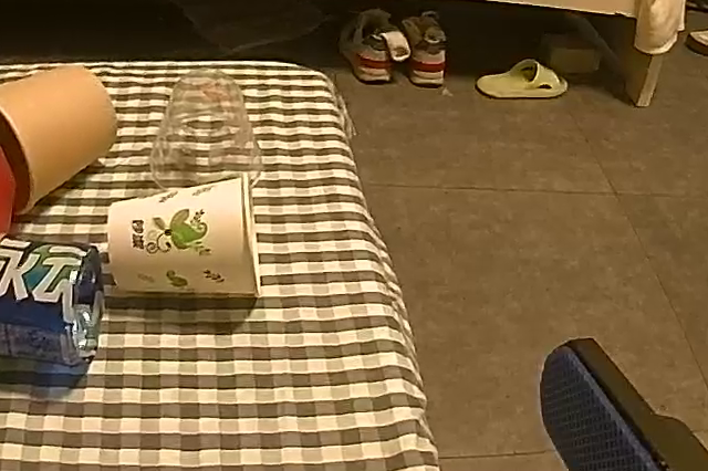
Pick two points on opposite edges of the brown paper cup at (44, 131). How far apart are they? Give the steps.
Real size ≈ 7.7 cm
Endpoints: (8, 83), (75, 174)
Size in the image = √((75 − 8)² + (174 − 83)²) = 113 px
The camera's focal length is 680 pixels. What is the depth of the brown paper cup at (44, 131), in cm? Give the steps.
Distance from the camera = focal length × real size ÷ size in the image = 680 × 7.7 ÷ 113 = 46.3 cm
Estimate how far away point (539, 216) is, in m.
1.270
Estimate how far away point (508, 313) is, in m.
1.065
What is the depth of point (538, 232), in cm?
123.1
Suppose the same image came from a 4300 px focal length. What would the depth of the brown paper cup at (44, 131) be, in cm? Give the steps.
Distance from the camera = focal length × real size ÷ size in the image = 4300 × 7.7 ÷ 113 = 293.0 cm
